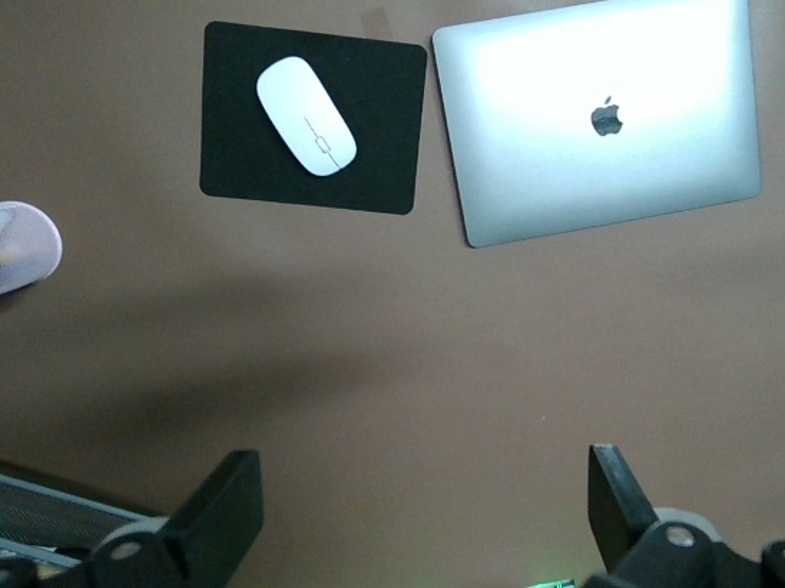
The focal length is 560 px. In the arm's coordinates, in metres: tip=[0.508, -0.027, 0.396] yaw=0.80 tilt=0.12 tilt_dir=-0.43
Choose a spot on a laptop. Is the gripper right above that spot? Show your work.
Laptop: at (606, 112)
Where the gripper would land: (436, 233)
Error right in the image ~ 0.169 m
Error up in the image ~ 0.115 m
Image right, in the arm's axes = (cos(yaw), sin(yaw)) = (cos(0.80), sin(0.80)) = (0.697, 0.717)
Image up, in the arm's axes = (-sin(yaw), cos(yaw)) = (-0.717, 0.697)
Move = error right * image right + error up * image up = 0.169 * (0.697, 0.717) + 0.115 * (-0.717, 0.697) = (0.035, 0.201) m
Target = tip + move = (0.508, -0.027) + (0.035, 0.201) = (0.543, 0.174) m
Distance to move = sqrt(0.035**2 + 0.201**2) = 0.204 m
Lined up (within 0.02 m)? 0.204 >= 0.02, so no
